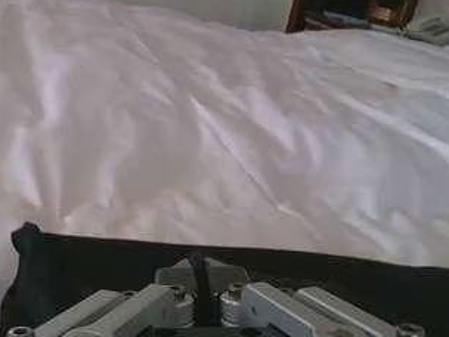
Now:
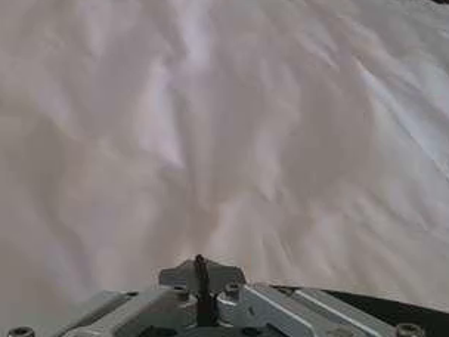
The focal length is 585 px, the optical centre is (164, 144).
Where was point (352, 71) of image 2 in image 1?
[186, 106]
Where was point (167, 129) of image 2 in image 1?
[26, 172]
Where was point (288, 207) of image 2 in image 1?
[118, 211]
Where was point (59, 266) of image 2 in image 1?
out of view
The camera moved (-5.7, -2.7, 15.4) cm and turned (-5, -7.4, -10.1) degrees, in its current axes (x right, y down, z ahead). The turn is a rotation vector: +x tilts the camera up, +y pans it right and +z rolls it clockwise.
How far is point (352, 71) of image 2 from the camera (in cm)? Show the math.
Match in image 1: (186, 106)
Lens distortion: small
Without the rotation = (186, 106) rotated by (5, 7.4, 10.1) degrees = (274, 65)
Parallax in x = 274 - 352 = -78 px
Pixels from centre = 274 - 164 = 110 px
Depth = (focal length * move right - pixels from centre * move ahead) / parallax = (585 * (-5.7) - 110 * 15.4) / (-78) = (-3334.5 - 1694) / (-78) = -5028.5 / (-78) = 64.5 cm
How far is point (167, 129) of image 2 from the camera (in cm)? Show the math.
Match in image 1: (26, 172)
Lens distortion: small
Without the rotation = (26, 172) rotated by (5, 7.4, 10.1) degrees = (105, 103)
Parallax in x = 105 - 167 = -62 px
Pixels from centre = 105 - 164 = -59 px
Depth = (focal length * move right - pixels from centre * move ahead) / parallax = (585 * (-5.7) - (-59) * 15.4) / (-62) = (-3334.5 - (-908.6)) / (-62) = -2425.9 / (-62) = 39.1 cm
